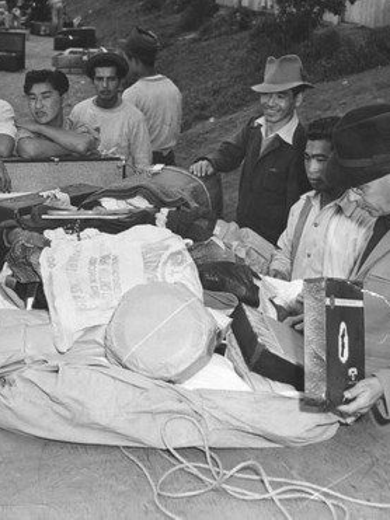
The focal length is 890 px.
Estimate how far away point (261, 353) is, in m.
3.12
